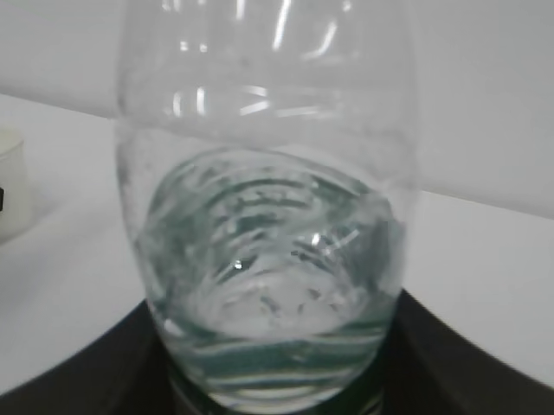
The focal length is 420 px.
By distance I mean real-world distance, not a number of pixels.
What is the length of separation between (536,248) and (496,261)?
53 mm

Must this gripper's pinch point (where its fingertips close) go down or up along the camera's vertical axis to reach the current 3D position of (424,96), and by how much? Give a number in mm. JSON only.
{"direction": "up", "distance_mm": 128}

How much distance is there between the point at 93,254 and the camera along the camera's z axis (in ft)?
1.246

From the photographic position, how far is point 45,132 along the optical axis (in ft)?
1.959

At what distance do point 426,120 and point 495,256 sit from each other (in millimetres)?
161

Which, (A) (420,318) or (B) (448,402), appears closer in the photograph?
(B) (448,402)

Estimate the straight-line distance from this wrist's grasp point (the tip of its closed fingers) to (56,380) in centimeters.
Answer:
6.4

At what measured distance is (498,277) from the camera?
14.86 inches

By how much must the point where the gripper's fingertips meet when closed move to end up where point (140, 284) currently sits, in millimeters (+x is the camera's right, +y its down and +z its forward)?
(-113, 51, 230)

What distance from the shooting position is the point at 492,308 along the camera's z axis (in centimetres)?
34.4

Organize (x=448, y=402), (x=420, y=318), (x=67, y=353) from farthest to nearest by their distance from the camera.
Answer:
1. (x=67, y=353)
2. (x=420, y=318)
3. (x=448, y=402)

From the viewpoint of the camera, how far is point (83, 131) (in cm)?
60.7

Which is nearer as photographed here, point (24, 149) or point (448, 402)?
point (448, 402)

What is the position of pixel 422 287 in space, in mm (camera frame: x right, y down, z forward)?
(122, 81, 362)

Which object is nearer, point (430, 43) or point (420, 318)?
point (420, 318)

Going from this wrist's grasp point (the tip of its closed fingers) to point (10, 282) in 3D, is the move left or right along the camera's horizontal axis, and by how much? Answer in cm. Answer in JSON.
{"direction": "left", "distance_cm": 21.5}

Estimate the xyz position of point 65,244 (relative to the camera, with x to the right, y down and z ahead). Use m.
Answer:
(-0.195, 0.048, 0.391)

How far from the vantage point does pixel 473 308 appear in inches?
13.50

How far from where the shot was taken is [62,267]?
0.363 metres

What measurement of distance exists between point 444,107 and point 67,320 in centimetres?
40.6

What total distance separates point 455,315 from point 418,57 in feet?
0.847

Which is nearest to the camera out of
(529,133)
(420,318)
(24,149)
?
(420,318)

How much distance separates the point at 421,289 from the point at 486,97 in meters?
0.214

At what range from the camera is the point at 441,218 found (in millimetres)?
456

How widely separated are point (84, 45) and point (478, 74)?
1.697ft

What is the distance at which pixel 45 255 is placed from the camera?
0.375m

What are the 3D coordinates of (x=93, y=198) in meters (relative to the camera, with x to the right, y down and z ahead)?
(-0.199, 0.007, 0.459)
